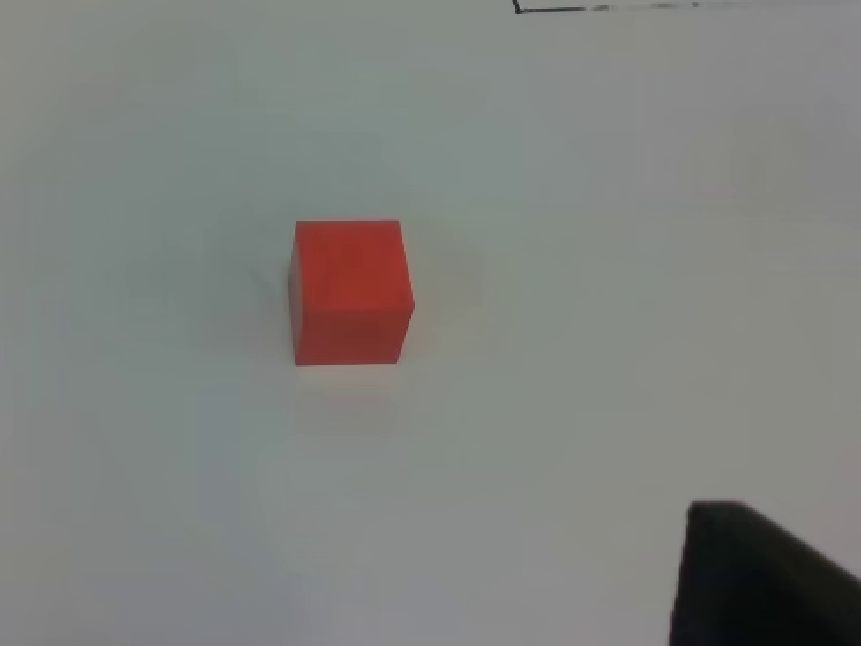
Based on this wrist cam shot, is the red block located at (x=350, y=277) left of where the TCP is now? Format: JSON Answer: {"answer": false}
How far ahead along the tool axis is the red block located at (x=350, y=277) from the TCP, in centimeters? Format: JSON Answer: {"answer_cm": 24.3}
